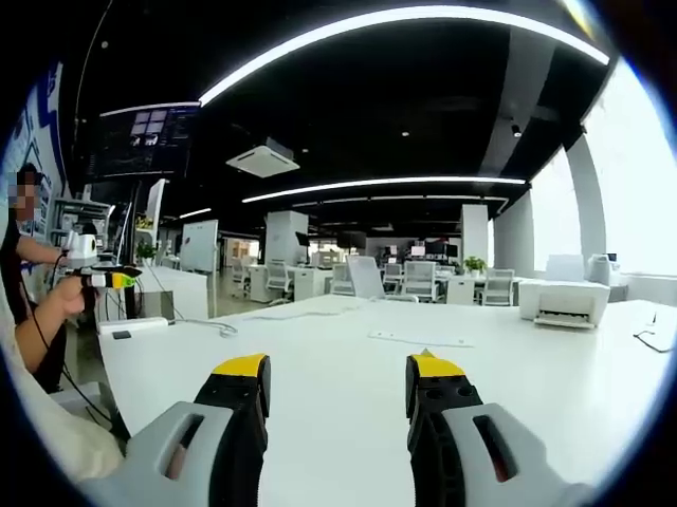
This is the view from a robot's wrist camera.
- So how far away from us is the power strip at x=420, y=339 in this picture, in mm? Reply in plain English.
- In this image, the depth of the power strip at x=420, y=339 is roughly 542 mm.
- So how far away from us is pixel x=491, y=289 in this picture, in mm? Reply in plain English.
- In this image, the depth of pixel x=491, y=289 is roughly 2529 mm.
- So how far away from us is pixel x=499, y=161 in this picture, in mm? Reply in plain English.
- In this image, the depth of pixel x=499, y=161 is roughly 2818 mm.
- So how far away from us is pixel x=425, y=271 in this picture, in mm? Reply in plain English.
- In this image, the depth of pixel x=425, y=271 is roughly 2979 mm.
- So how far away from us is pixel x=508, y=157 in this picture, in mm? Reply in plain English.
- In this image, the depth of pixel x=508, y=157 is roughly 2646 mm.
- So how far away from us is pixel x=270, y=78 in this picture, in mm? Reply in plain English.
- In this image, the depth of pixel x=270, y=78 is roughly 1730 mm.
